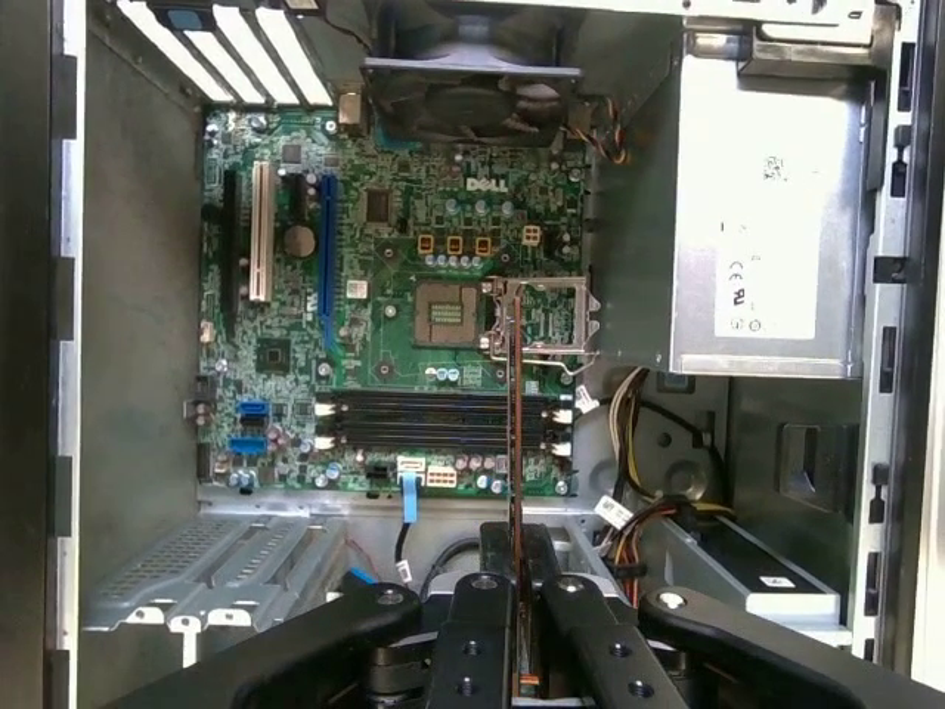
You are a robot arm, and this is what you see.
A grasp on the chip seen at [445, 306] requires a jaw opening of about 40 mm.
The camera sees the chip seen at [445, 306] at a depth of 376 mm.
